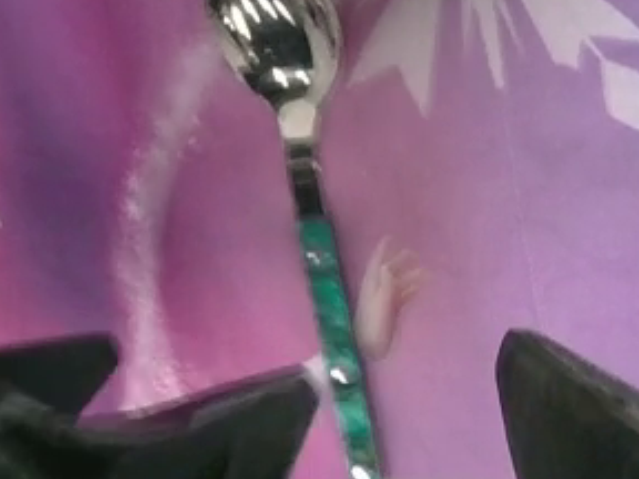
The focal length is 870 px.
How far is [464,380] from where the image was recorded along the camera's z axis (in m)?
0.307

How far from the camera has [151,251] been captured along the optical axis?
1.067 ft

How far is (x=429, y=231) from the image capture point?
28.9cm

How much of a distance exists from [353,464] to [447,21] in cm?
16.9

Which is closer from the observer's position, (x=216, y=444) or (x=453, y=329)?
(x=216, y=444)

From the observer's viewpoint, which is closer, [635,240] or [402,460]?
[635,240]

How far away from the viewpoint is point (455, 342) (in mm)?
302

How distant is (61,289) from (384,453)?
14.3 cm

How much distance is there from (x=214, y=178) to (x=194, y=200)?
12mm

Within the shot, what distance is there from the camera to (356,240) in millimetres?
298

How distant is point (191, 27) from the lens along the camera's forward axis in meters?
0.287

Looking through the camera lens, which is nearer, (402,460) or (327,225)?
(327,225)

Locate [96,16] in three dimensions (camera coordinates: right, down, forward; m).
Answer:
(-0.077, -0.077, 0.295)

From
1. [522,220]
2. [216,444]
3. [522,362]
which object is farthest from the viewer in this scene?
[522,220]

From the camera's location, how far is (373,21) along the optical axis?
0.879ft

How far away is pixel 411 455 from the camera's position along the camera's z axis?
0.327 metres

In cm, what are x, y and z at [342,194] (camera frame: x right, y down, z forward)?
(0.7, -1.5, 29.3)

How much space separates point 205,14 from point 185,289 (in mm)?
104

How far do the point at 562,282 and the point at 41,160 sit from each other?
7.58 inches

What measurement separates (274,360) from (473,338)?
0.249ft

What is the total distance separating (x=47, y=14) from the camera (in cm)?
30.0

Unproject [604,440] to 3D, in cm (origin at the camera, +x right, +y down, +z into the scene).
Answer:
(3.5, 2.4, 10.9)

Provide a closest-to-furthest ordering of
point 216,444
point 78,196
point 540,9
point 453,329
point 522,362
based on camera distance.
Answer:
point 522,362
point 216,444
point 540,9
point 453,329
point 78,196
